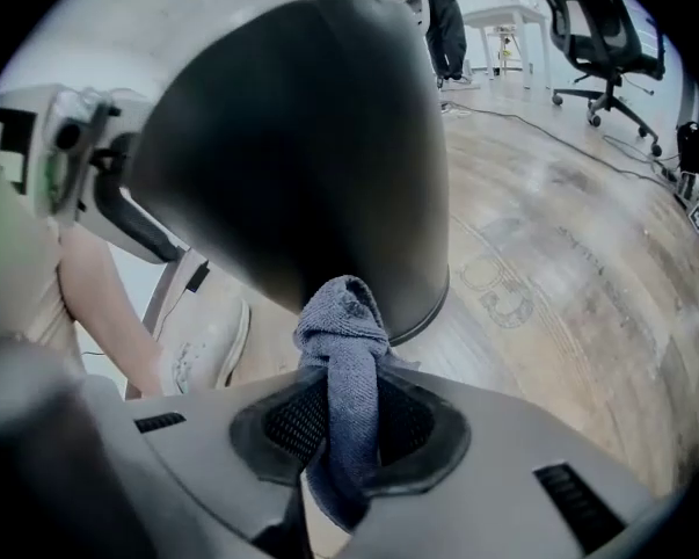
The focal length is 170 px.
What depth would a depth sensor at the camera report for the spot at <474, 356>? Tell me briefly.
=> 16.3 cm or so.
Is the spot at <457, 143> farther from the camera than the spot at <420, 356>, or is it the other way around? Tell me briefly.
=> The spot at <457, 143>, by depth.
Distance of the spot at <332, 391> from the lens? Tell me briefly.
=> Around 8.0 cm.
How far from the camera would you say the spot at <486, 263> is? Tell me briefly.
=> About 20.7 cm.
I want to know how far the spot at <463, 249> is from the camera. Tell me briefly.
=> Its depth is about 23.3 cm.
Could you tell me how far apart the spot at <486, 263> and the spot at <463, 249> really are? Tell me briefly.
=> It's about 4.0 cm.
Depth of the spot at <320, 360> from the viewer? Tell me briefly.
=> Looks like 9.7 cm.
